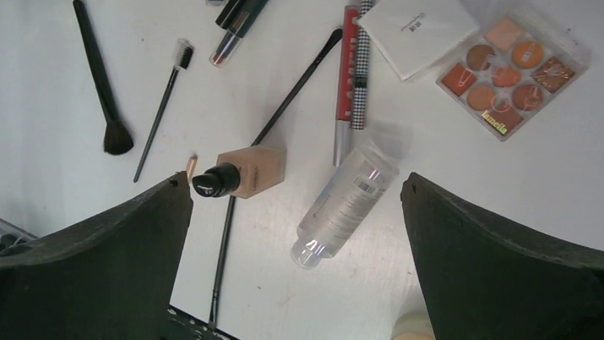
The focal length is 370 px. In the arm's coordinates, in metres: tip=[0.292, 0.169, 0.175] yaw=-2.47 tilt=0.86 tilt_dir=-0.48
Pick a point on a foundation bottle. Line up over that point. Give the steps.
Foundation bottle: at (248, 171)
Spot straight below the gripper: (384, 133)
Gap right in the image ~ -0.091 m
Gap up in the image ~ -0.027 m
Image right, in the arm's axes = (cos(yaw), sin(yaw)) = (cos(-2.47), sin(-2.47)) = (-0.783, -0.622)
Image up, in the arm's axes = (-sin(yaw), cos(yaw)) = (0.622, -0.783)
Move = gap right * image right + gap up * image up = -0.091 * (-0.783, -0.622) + (-0.027) * (0.622, -0.783) = (0.054, 0.078) m
New position = tip + move = (0.292, 0.169) + (0.054, 0.078) = (0.346, 0.247) m
Distance to move = sqrt(0.054**2 + 0.078**2) = 0.095 m
Lined up before the move (within 0.02 m)? 0.095 >= 0.02, so no
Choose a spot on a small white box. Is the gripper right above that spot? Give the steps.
Small white box: at (417, 23)
Spot straight below the gripper: (384, 133)
Gap right in the image ~ 0.029 m
Gap up in the image ~ 0.078 m
Image right, in the arm's axes = (cos(yaw), sin(yaw)) = (cos(-2.47), sin(-2.47)) = (-0.783, -0.622)
Image up, in the arm's axes = (-sin(yaw), cos(yaw)) = (0.622, -0.783)
Move = gap right * image right + gap up * image up = 0.029 * (-0.783, -0.622) + 0.078 * (0.622, -0.783) = (0.026, -0.079) m
New position = tip + move = (0.292, 0.169) + (0.026, -0.079) = (0.318, 0.090) m
Distance to move = sqrt(0.026**2 + (-0.079)**2) = 0.083 m
Lined up (within 0.02 m)? 0.083 >= 0.02, so no
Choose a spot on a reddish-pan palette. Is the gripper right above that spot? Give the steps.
Reddish-pan palette: at (512, 69)
Spot straight below the gripper: (384, 133)
Gap right in the image ~ 0.088 m
Gap up in the image ~ 0.049 m
Image right, in the arm's axes = (cos(yaw), sin(yaw)) = (cos(-2.47), sin(-2.47)) = (-0.783, -0.622)
Image up, in the arm's axes = (-sin(yaw), cos(yaw)) = (0.622, -0.783)
Move = gap right * image right + gap up * image up = 0.088 * (-0.783, -0.622) + 0.049 * (0.622, -0.783) = (-0.038, -0.093) m
New position = tip + move = (0.292, 0.169) + (-0.038, -0.093) = (0.254, 0.076) m
Distance to move = sqrt((-0.038)**2 + (-0.093)**2) = 0.100 m
Lined up (within 0.02 m)? 0.100 >= 0.02, so no
